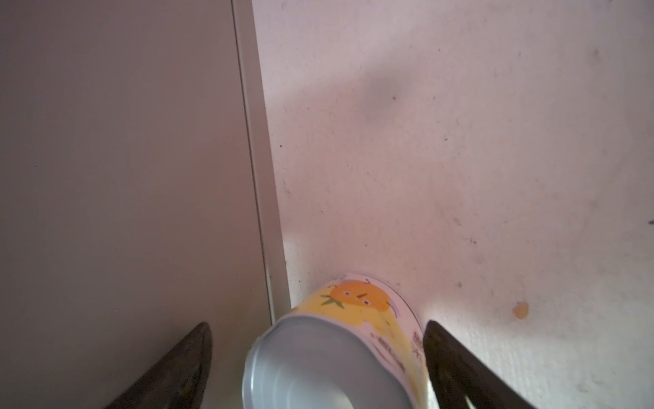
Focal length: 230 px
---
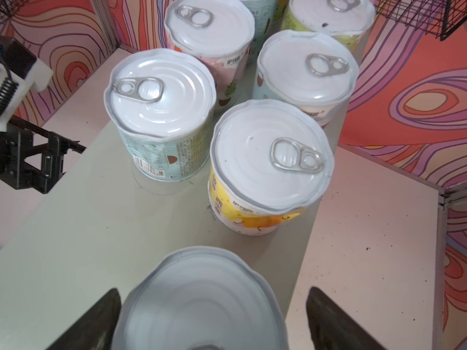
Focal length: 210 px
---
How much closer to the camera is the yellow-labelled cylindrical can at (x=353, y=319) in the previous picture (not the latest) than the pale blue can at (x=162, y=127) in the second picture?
4.3 centimeters.

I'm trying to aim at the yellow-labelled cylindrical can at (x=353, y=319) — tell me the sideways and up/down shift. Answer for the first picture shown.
Right: 1.7 centimeters, up: 1.0 centimeters.

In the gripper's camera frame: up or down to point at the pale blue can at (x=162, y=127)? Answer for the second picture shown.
Up.

